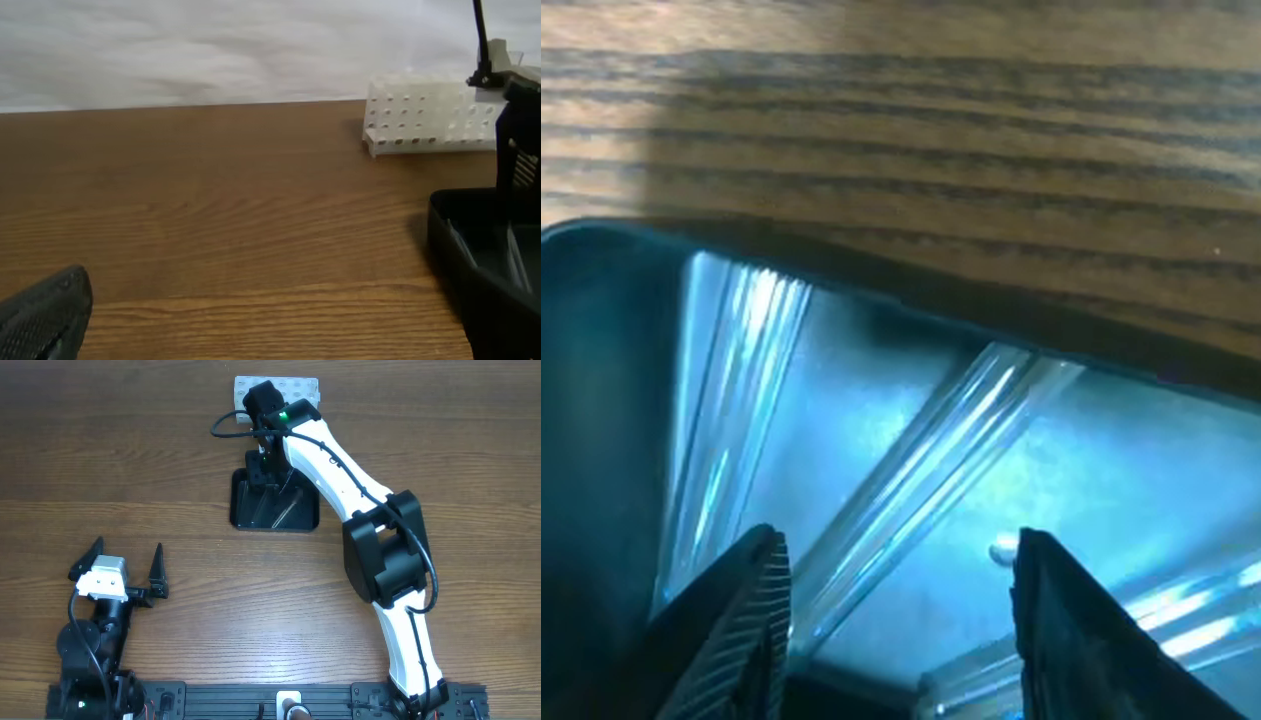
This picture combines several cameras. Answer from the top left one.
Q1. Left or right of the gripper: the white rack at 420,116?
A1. Right.

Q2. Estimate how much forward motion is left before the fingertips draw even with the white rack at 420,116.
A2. Approximately 0.381 m.

